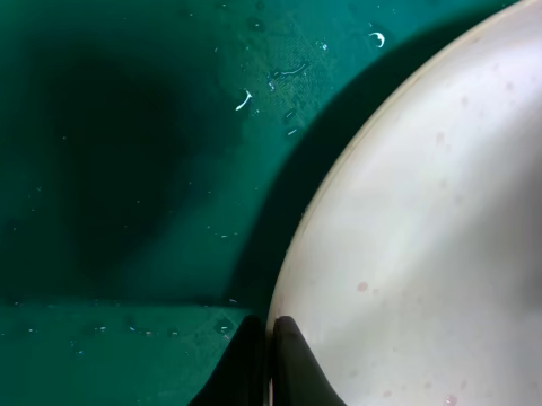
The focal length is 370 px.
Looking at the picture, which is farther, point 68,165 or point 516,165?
point 516,165

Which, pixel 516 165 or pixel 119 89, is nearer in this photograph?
pixel 119 89

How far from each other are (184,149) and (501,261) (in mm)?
107

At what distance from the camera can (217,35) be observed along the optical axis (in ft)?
0.28

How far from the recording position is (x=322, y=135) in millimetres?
97

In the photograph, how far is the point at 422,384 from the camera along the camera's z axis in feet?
0.41

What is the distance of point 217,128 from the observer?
0.09m

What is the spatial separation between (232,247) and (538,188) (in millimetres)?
98

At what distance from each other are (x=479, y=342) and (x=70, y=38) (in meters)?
0.15

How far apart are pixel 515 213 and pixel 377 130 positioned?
0.06m

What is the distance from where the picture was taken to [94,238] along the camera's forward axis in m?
0.09

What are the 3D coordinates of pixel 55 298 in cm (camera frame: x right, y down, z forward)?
(-5.6, 2.5, 9.4)

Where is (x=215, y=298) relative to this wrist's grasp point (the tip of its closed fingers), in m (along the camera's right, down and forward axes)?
(-0.014, -0.007, 0.007)

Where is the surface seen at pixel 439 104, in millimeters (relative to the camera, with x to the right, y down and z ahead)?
(46, -27, 100)

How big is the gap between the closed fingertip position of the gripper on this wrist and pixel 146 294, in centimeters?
3.3

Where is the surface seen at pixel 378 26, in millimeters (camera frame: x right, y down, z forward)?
(27, -45, 93)

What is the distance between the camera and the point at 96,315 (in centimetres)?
9.7

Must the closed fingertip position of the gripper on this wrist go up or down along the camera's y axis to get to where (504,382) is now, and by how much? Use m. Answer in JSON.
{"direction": "down", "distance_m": 0.031}

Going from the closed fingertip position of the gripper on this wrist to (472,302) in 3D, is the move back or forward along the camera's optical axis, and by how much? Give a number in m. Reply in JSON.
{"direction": "forward", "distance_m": 0.027}

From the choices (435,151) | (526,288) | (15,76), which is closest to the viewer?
(15,76)

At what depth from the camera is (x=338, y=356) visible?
11.4 cm

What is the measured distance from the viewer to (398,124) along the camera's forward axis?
0.327 feet

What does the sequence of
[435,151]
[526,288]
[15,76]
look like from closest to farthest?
1. [15,76]
2. [435,151]
3. [526,288]

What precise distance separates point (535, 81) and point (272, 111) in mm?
77

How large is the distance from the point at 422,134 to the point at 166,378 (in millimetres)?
101

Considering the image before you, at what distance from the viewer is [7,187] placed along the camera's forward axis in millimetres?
86

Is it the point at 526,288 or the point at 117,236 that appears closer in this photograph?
the point at 117,236
